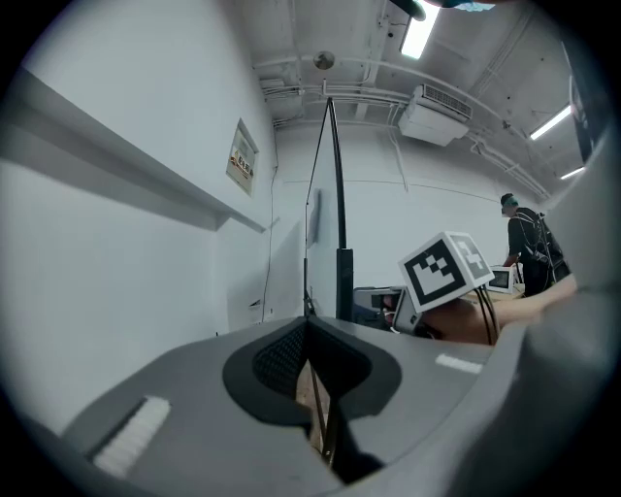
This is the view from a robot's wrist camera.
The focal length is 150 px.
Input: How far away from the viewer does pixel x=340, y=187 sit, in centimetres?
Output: about 35.7 centimetres
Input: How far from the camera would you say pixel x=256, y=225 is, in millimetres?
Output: about 1487 millimetres
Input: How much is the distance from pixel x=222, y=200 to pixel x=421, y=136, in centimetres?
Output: about 286.3 centimetres
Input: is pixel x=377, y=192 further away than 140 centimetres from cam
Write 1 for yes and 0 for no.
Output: 1
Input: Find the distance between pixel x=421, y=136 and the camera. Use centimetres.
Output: about 164.4 centimetres
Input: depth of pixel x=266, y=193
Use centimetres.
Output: about 162.5 centimetres
